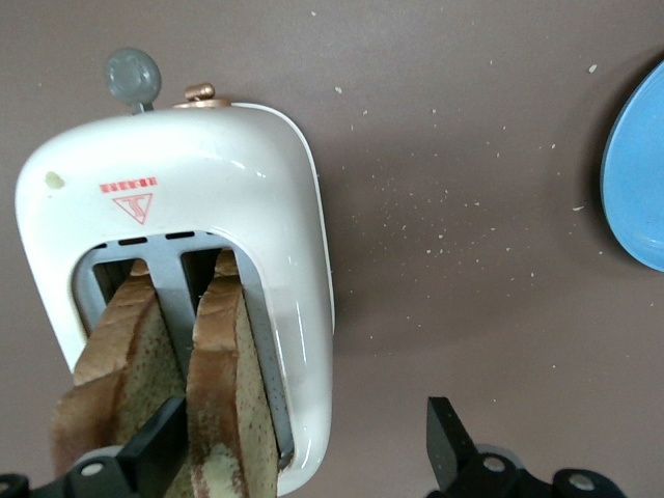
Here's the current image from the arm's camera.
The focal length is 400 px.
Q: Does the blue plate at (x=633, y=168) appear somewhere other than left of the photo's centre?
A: Yes
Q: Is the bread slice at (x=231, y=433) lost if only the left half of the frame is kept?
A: No
